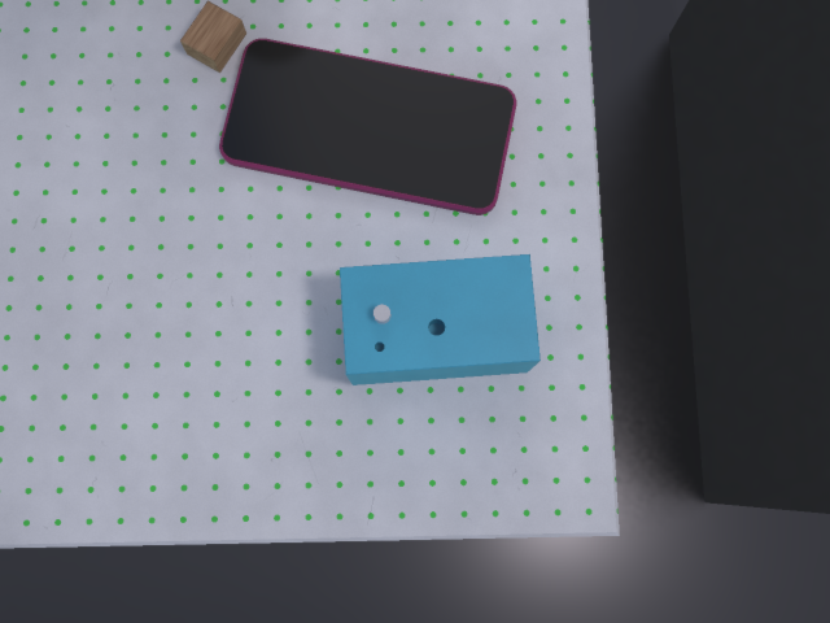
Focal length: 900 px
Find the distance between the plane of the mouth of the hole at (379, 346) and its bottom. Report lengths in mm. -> 8
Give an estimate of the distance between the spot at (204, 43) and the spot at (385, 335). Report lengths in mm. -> 204
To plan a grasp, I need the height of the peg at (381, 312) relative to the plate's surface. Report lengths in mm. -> 8
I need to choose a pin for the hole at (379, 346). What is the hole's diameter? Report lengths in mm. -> 5
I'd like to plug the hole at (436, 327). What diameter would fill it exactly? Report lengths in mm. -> 8
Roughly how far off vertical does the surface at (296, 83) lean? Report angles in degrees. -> 90
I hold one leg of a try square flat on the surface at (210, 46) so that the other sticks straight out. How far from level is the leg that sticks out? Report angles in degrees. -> 89
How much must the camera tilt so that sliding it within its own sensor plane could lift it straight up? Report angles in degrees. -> 80
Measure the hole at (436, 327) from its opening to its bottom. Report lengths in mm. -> 13
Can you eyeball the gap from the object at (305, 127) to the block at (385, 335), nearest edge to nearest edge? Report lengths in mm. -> 36
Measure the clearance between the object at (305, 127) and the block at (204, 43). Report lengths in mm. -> 6
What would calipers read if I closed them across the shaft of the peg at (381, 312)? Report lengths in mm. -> 8
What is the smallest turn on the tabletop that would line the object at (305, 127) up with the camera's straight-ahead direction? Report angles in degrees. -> 79
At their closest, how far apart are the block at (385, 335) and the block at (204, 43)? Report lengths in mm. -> 148
